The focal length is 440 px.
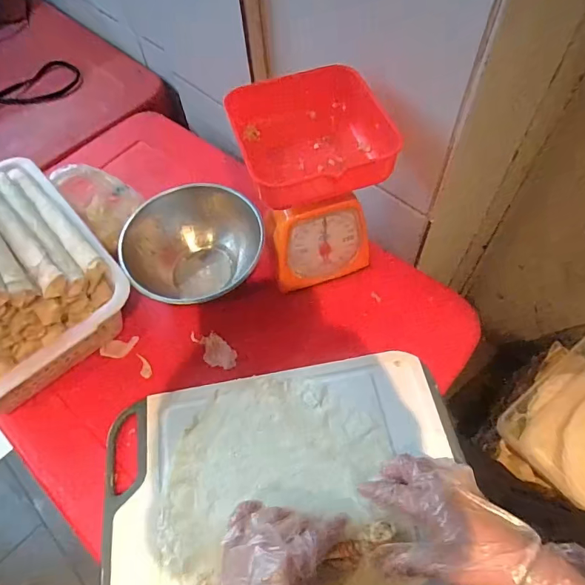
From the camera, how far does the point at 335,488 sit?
16.65 inches

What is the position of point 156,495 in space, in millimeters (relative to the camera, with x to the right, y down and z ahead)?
(-135, 202, 436)

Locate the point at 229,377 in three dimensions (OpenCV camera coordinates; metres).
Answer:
(-0.074, 0.099, 0.511)

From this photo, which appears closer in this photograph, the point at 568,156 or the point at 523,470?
the point at 568,156

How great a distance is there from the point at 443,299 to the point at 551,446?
1.270 feet

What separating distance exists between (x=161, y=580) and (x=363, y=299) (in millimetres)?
363

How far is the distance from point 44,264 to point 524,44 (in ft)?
2.13

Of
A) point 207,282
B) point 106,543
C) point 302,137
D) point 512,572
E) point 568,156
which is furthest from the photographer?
point 568,156

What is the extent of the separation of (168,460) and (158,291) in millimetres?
210

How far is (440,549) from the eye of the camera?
0.35 meters

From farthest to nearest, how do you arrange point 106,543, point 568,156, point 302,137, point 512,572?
1. point 568,156
2. point 302,137
3. point 106,543
4. point 512,572

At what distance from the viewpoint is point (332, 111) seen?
499 millimetres

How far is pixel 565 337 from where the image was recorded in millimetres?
934

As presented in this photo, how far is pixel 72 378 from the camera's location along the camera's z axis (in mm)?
513

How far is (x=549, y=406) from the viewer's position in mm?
751

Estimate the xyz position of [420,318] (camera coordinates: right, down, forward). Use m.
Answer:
(0.157, 0.031, 0.535)

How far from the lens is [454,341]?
520 mm

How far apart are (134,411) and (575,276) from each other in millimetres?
787

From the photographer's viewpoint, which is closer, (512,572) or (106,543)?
(512,572)

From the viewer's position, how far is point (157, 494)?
0.44m

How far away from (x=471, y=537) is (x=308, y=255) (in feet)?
1.06

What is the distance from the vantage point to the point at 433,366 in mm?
514
